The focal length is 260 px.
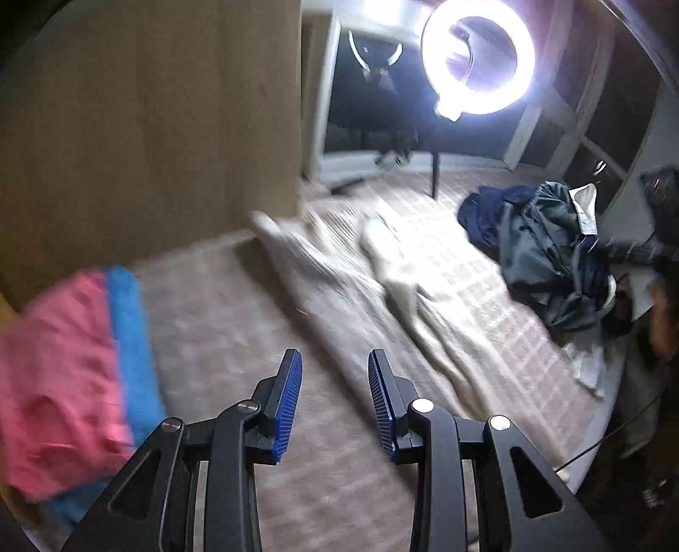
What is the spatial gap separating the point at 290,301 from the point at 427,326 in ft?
0.55

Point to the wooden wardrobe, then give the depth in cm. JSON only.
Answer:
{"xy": [148, 127], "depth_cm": 21.1}

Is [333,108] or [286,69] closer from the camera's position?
[286,69]

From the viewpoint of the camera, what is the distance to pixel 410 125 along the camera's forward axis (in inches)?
20.47

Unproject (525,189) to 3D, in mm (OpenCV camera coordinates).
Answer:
(395, -202, 412)

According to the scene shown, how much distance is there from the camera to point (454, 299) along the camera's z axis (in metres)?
0.34

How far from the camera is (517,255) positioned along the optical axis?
1.231 feet

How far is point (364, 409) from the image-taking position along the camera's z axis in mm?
235

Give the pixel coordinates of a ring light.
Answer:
(479, 59)

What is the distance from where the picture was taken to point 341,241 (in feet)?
1.23

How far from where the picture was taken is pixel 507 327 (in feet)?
1.04

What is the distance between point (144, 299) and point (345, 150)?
0.49 metres

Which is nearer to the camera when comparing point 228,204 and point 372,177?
point 228,204

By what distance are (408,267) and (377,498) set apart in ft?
0.96

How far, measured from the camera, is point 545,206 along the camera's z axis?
358 millimetres

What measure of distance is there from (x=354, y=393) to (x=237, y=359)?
0.405 feet

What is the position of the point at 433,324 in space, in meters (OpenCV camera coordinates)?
(0.121, 0.047, 0.306)

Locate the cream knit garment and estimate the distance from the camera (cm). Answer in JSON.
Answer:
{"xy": [382, 297], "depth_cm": 32.2}

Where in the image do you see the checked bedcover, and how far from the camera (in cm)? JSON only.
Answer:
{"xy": [487, 297], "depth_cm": 34.7}

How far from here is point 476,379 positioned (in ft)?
0.86

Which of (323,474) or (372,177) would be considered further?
(372,177)
